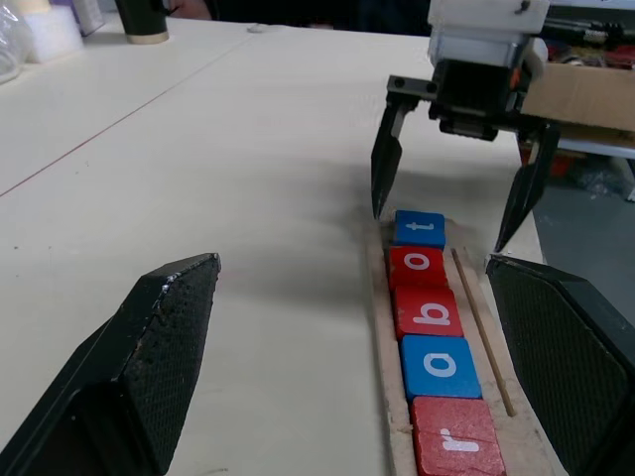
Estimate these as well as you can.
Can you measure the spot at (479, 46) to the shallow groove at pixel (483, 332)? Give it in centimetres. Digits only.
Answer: 14.0
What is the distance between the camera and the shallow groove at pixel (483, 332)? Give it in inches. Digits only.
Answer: 7.8
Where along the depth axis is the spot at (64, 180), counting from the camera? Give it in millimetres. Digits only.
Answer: 312
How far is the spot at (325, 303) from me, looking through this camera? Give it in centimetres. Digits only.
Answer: 22.1
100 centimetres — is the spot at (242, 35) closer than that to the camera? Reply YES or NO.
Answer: YES
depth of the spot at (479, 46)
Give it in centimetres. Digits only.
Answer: 17.7
